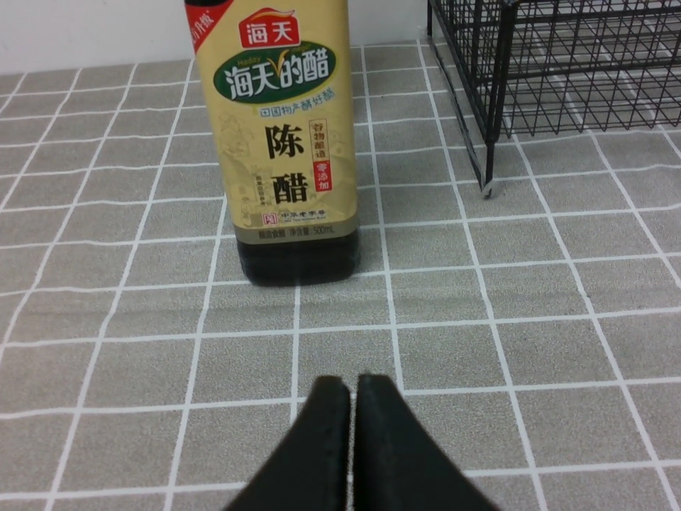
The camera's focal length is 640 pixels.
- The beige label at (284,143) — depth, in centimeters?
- 28.0 centimeters
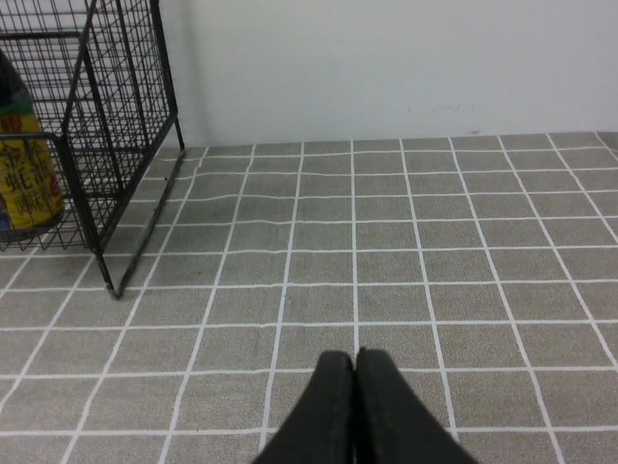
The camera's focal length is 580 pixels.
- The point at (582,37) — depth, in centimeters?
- 52.2 centimeters
